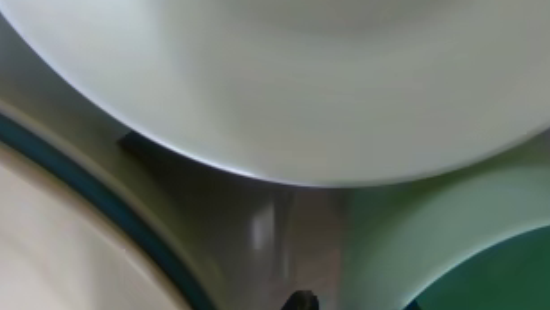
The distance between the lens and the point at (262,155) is 10.1 centimetres.
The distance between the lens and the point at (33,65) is 15.8 centimetres.
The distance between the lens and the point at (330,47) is 12.7 centimetres.
